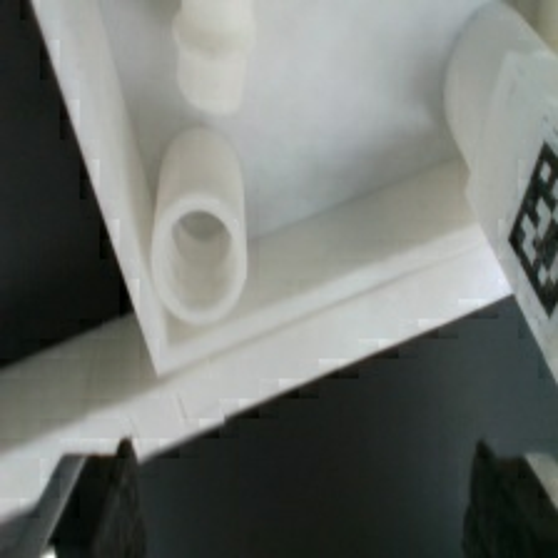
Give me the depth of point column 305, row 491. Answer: 24.8 cm.
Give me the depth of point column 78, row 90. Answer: 11.4 cm.
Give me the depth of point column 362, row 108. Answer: 15.3 cm.
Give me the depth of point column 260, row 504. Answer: 24.7 cm.
